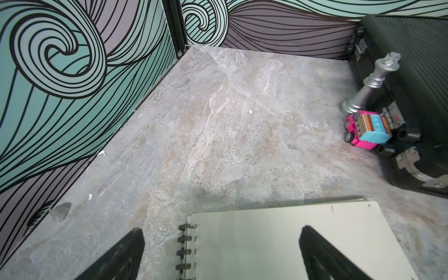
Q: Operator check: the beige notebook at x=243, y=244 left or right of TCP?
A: right
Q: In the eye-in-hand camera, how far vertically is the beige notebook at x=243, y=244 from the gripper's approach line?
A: down by 6 centimetres
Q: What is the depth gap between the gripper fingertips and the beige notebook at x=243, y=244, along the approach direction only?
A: 3 centimetres
